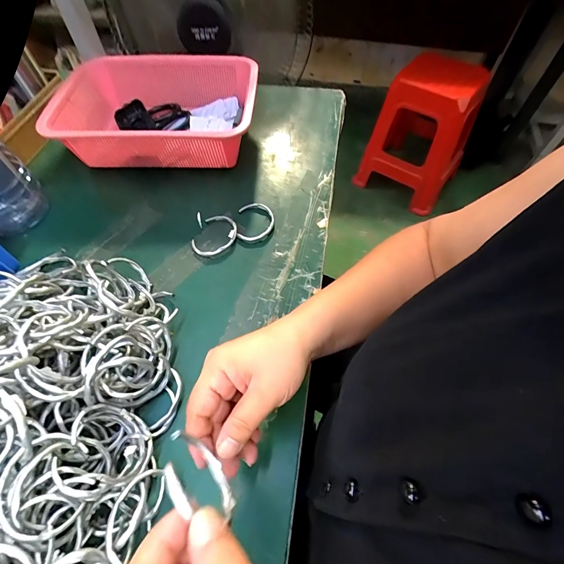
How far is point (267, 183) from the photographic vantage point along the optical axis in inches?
19.48

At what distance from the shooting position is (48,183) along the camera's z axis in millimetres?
507

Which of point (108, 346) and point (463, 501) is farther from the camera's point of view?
point (108, 346)

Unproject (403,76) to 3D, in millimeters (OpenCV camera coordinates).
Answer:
(425, -715, 1122)

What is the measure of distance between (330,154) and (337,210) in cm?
87.6

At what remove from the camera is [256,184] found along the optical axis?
1.623 feet

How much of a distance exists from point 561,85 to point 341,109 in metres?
1.594

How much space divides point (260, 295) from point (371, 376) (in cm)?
20.2

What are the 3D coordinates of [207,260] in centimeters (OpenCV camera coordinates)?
(-9.6, -2.8, 41.7)

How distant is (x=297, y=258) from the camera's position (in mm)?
417

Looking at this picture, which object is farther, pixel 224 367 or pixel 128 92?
pixel 128 92

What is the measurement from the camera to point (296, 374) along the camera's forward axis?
23.8cm

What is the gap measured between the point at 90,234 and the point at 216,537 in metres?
0.417

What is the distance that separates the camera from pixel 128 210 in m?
0.463

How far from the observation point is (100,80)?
54.1 cm

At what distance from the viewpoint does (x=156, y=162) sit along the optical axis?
19.30 inches

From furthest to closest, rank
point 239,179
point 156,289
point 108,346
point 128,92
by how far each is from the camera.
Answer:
point 128,92 → point 239,179 → point 156,289 → point 108,346

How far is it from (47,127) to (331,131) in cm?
42.0

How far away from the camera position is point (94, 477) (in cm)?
25.4

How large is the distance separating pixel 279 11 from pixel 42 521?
804 mm

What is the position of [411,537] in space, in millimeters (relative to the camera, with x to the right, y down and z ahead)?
(58, 114, 144)

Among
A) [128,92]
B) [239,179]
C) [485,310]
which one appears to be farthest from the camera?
[128,92]

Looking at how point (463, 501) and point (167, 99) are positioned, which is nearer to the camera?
point (463, 501)
